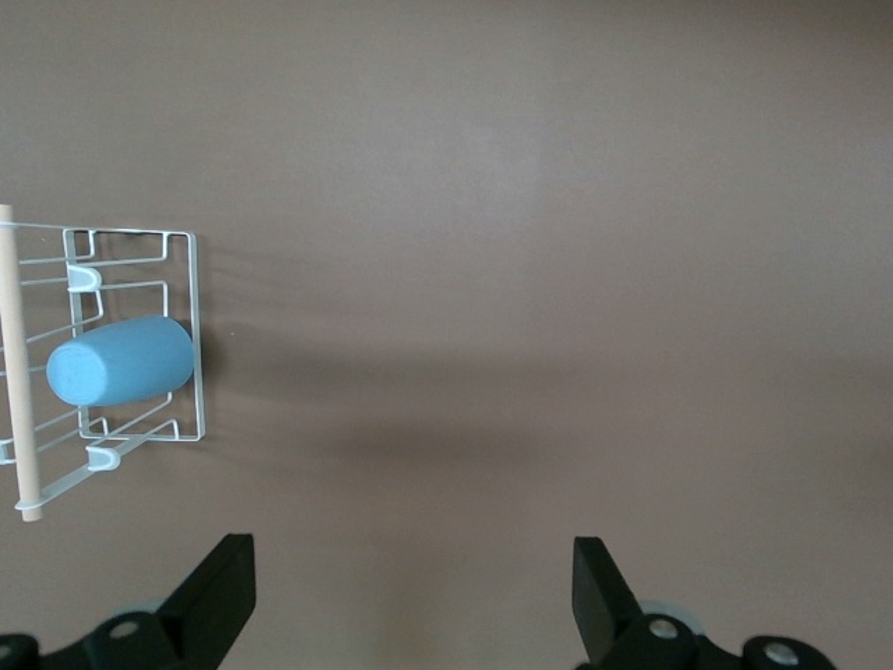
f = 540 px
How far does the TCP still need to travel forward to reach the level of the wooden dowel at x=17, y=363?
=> about 25.7 centimeters
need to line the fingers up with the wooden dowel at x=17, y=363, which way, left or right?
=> left
